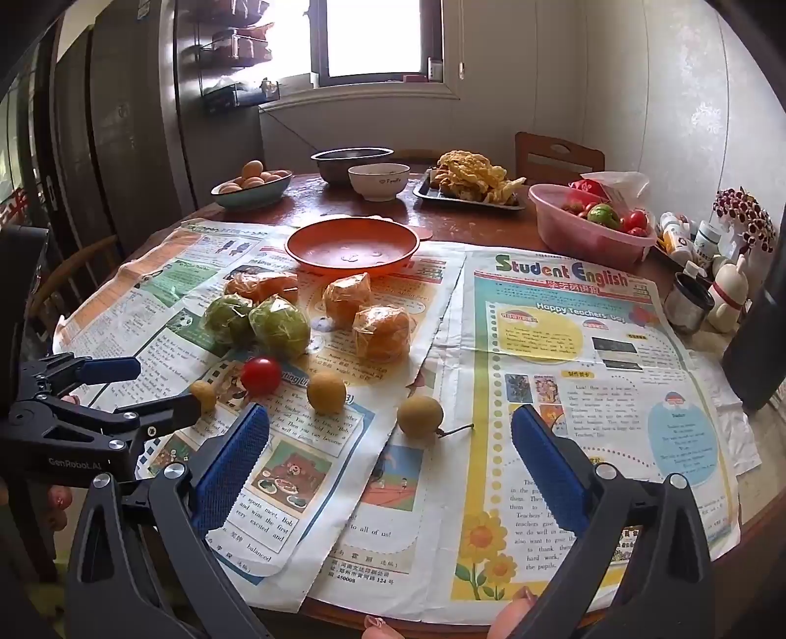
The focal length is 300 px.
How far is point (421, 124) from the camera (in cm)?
111.8
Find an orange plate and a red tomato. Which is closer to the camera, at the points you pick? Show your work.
Orange plate: at (339, 247), depth ≈ 36.6 cm
Red tomato: at (260, 376), depth ≈ 19.0 cm
Depths: 19.0 < 36.6
Closer: red tomato
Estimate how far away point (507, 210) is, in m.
0.497
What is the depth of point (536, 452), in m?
0.088
